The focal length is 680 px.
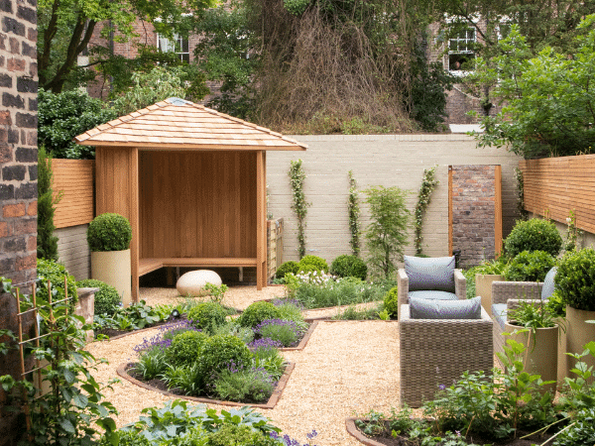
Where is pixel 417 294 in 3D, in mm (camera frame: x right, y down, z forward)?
(1408, 840, 7912)

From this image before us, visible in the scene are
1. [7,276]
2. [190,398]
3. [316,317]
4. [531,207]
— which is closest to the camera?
[7,276]

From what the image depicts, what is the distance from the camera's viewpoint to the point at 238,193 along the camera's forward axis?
39.8 ft

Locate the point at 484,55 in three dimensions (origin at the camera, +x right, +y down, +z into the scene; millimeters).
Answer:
(4565, -4082, 16555)

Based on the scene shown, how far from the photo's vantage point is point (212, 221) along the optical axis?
1219 centimetres

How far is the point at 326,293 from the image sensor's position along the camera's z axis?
9.94m

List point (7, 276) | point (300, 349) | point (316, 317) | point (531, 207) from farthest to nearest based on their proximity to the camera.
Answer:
point (531, 207)
point (316, 317)
point (300, 349)
point (7, 276)

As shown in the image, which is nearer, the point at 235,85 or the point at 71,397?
the point at 71,397

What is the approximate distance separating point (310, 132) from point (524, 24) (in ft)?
19.9

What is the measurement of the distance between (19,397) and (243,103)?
15136 mm

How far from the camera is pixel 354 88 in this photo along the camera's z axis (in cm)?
1555

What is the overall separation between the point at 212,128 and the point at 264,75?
612 cm

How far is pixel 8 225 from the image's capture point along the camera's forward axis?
10.8ft

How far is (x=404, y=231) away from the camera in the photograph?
41.6 feet

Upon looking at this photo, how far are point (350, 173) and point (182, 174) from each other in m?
3.14

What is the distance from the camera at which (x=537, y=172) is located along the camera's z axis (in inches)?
416

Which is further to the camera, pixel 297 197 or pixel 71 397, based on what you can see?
pixel 297 197

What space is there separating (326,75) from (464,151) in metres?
4.39

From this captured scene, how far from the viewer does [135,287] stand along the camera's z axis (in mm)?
9918

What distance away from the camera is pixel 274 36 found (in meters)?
16.4

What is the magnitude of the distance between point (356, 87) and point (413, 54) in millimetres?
2466

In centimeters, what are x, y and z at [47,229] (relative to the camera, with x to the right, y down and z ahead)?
(-304, 8, 815)

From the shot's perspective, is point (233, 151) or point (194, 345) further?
point (233, 151)
